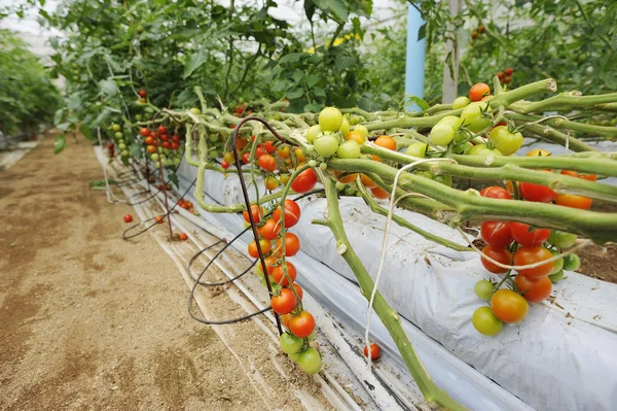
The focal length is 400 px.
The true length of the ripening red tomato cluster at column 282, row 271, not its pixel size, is 0.219 m.
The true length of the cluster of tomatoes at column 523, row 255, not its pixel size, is 0.140 m.
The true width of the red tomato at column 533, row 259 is 0.030 m.
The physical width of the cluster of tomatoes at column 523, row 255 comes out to 0.080 m.
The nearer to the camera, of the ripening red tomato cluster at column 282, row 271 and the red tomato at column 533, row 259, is the red tomato.
